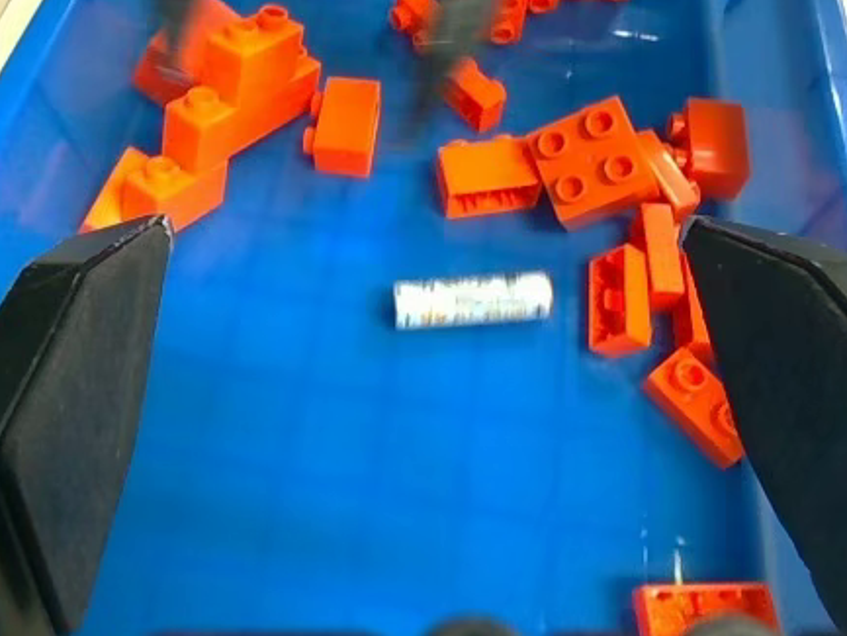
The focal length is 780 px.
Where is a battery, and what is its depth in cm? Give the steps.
Location: (472, 302)
Edges: (395, 306), (553, 295)
Apparent size = sqrt((553 - 395)^2 + (306 - 295)^2) = 158 px
True size ≈ 4.4 cm
Distance = focal length * true size / apparent size = 780 * 4.4 / 158 = 21.7 cm
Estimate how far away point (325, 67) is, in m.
0.274
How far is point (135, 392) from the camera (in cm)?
9.0
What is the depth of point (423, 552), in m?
0.188
